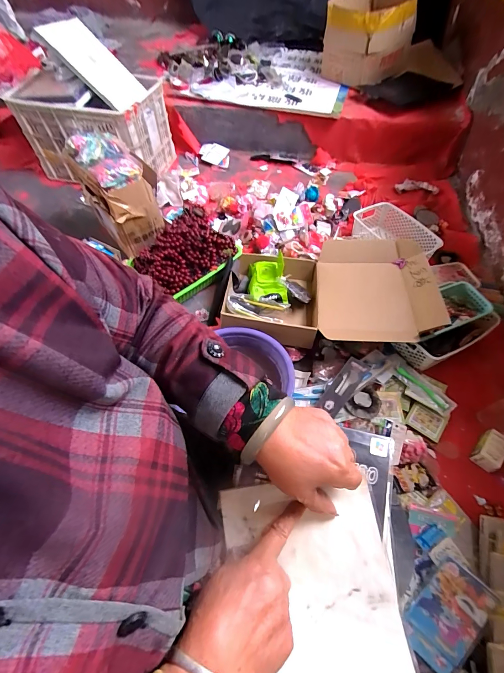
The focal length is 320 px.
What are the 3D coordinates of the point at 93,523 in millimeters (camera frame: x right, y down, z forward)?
(-86, 103, 181)

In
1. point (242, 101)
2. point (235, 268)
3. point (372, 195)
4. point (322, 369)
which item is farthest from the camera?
point (242, 101)

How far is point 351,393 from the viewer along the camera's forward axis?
2.756ft

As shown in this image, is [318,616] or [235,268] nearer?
[318,616]

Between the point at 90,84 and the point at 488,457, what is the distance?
1851mm

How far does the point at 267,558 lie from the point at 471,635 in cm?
55.4

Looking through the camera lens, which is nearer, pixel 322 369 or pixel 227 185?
pixel 322 369

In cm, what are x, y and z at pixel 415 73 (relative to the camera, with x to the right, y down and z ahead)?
(75.3, -119.1, 147.1)

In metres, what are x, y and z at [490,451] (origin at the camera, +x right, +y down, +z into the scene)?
(0.563, 0.272, 0.718)

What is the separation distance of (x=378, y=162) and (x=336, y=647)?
178.9 centimetres

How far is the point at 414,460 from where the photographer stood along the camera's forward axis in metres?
0.740

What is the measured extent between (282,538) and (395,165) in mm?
1743

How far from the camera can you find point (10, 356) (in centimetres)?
17.3

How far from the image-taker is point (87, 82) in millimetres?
1345

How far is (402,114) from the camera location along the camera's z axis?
140.4cm

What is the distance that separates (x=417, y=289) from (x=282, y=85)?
1.545 metres

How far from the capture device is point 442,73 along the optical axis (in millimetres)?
1433

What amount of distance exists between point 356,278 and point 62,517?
1016mm

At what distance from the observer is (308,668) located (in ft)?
0.904

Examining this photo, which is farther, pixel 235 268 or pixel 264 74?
pixel 264 74

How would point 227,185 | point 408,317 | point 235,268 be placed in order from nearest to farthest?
point 408,317, point 235,268, point 227,185

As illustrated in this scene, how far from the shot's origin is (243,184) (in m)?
1.520

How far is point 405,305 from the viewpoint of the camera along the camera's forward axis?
0.972 meters
